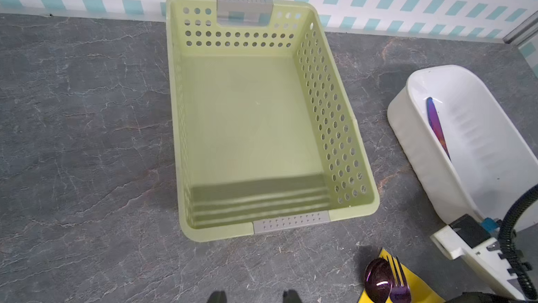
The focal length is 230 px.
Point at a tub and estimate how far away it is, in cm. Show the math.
Position in the image: (494, 158)
Edges: (416, 174), (505, 112)
Size in pixels = √((505 − 416)² + (174 − 112)²) = 108 px
Real size ≈ 16.8 cm
Distance = focal length × real size ÷ size in pixels = 230 × 16.8 ÷ 108 = 35.8 cm
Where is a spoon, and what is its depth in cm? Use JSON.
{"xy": [380, 288], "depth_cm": 29.1}
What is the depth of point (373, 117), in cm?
40.5
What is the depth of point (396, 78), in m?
0.449
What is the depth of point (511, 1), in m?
0.520
